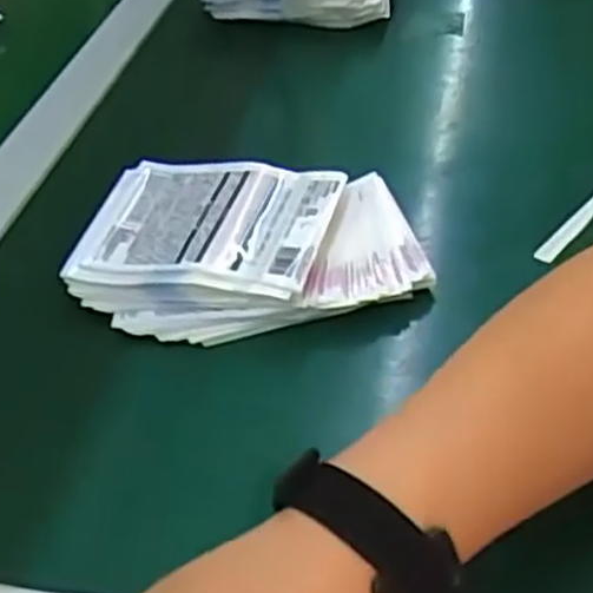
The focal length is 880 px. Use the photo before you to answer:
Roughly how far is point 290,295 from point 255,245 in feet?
0.13

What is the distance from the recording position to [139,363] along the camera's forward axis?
57.3 centimetres

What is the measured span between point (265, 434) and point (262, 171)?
0.18m

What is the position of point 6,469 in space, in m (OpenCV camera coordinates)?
(-0.198, 0.118, 0.604)

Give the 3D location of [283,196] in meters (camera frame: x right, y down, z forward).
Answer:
(-0.008, -0.061, 0.531)

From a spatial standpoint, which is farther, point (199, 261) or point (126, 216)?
point (126, 216)

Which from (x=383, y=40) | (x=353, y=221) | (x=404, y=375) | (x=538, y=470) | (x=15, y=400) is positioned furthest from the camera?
(x=383, y=40)

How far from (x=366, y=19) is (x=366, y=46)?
0.03m

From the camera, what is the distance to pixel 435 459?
1.149 feet

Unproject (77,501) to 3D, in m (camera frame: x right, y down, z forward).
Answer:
(-0.152, 0.142, 0.616)

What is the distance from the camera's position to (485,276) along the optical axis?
537 millimetres

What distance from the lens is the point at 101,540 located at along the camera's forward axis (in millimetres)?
624

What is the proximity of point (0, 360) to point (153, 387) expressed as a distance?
0.332 feet

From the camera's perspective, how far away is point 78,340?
56.7 cm

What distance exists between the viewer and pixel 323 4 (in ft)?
2.46

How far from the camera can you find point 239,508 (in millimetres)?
619

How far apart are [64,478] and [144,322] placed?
16.8 centimetres

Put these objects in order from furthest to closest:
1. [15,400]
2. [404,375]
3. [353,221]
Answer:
[15,400] > [353,221] > [404,375]

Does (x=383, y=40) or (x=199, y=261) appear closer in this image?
(x=199, y=261)

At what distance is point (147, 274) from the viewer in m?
0.51

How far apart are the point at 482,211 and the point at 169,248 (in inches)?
8.22

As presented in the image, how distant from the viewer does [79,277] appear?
1.689 feet

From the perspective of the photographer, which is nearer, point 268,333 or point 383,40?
point 268,333
